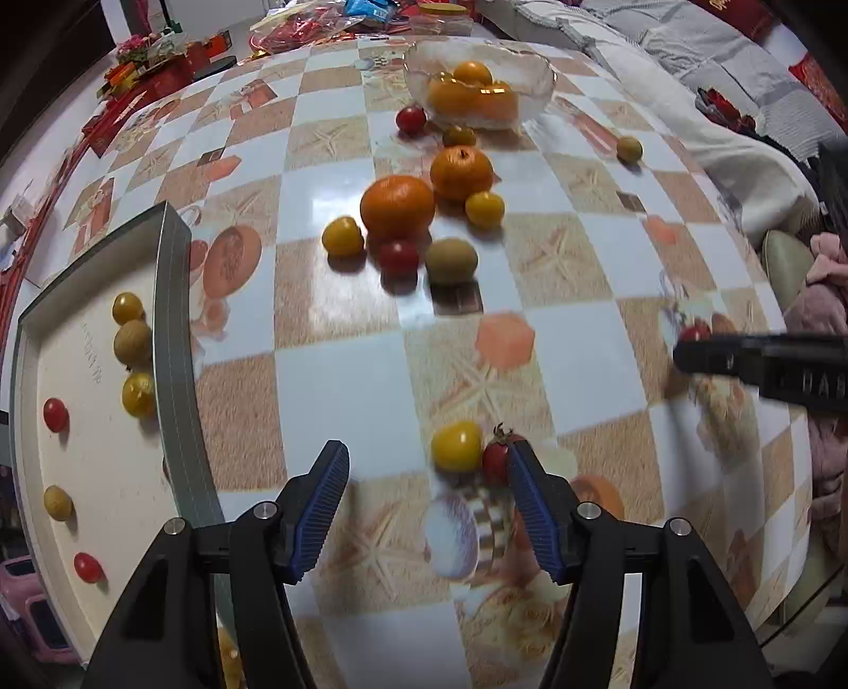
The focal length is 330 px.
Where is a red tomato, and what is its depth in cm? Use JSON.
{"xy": [411, 120], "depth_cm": 18.8}
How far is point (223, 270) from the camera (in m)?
0.161
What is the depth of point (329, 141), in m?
0.195
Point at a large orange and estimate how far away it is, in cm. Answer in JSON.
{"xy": [460, 170], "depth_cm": 15.6}
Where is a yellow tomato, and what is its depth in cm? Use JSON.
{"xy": [457, 443], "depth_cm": 12.7}
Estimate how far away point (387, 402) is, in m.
0.146
